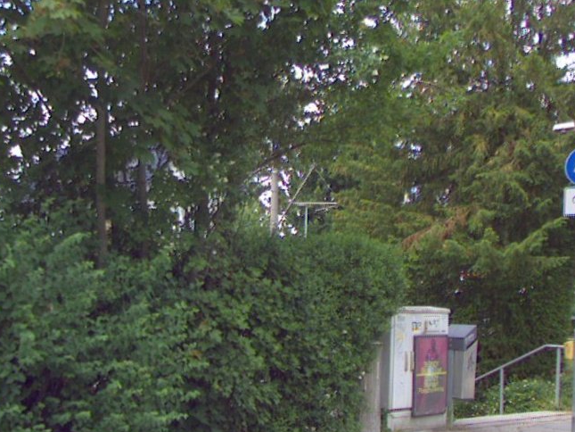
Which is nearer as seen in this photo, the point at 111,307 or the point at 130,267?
the point at 130,267

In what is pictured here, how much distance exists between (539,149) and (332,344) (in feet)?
20.5

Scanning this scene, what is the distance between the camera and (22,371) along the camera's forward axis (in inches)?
221

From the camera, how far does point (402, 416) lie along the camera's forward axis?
10.1m

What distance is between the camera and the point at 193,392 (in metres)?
6.64

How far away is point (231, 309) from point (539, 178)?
7593 millimetres

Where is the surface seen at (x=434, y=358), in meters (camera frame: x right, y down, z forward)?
(1.64, 1.57, 10.48)

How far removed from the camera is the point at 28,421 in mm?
6343

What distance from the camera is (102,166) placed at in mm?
7155

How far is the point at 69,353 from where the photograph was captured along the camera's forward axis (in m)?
5.83

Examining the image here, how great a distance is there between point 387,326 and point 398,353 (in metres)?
0.78

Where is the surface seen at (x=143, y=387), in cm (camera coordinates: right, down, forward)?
(-118, 136, 716)

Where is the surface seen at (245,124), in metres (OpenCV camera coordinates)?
(-0.39, -0.77, 7.93)

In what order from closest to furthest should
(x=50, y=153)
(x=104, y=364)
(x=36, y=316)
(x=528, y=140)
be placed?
(x=36, y=316), (x=104, y=364), (x=50, y=153), (x=528, y=140)

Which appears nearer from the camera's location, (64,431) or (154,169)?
(64,431)

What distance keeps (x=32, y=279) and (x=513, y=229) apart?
9.71 metres

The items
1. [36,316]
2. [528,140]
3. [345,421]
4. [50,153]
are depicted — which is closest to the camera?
[36,316]

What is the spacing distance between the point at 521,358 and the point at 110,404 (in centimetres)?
980

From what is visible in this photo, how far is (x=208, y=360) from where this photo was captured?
7.31m

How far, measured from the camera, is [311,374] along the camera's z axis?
29.0 feet

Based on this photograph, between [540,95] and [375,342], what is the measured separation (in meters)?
6.67

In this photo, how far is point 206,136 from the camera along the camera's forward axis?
769 centimetres
